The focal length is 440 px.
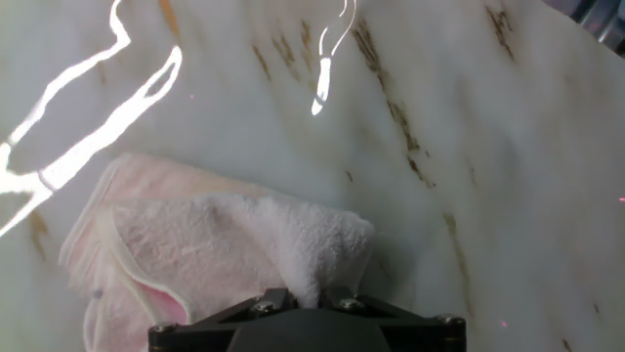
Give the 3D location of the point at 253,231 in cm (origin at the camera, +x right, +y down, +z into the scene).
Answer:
(-2.8, 2.7, 20.0)

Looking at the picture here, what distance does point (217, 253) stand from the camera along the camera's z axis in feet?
0.660

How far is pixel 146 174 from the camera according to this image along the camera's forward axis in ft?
0.853

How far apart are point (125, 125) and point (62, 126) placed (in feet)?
0.146

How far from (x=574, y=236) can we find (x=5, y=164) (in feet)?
1.312

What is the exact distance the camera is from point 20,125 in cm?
31.3

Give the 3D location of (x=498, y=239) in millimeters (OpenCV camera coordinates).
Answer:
(127, 46, 307)

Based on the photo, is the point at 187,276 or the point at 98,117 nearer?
the point at 187,276

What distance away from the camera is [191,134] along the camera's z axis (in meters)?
0.313

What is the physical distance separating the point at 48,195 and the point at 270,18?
0.200 meters

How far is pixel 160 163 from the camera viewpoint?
264 mm

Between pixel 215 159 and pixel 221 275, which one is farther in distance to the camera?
pixel 215 159

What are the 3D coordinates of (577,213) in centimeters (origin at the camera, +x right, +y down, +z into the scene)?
(18.2, 2.9, 30.7)

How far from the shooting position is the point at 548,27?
1.037 feet

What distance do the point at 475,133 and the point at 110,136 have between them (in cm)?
25.7

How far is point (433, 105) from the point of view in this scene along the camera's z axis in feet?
1.028

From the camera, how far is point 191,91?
1.036 feet

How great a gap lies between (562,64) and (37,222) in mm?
385

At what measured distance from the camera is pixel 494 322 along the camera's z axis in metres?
0.303

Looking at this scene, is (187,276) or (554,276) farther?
(554,276)

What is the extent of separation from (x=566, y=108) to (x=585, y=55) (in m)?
0.041
